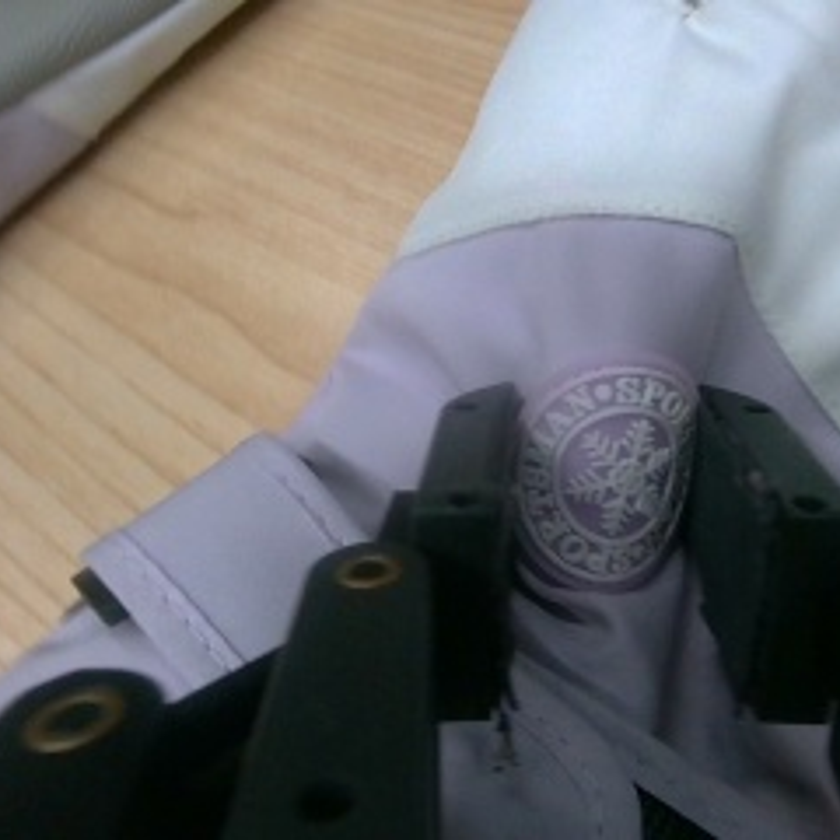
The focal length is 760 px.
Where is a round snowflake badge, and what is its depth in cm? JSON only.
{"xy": [603, 474], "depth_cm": 9.2}
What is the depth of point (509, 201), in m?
0.097
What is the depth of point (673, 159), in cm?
9.6
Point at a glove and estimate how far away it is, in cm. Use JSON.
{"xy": [838, 194], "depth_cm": 10.5}
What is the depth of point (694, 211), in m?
0.094
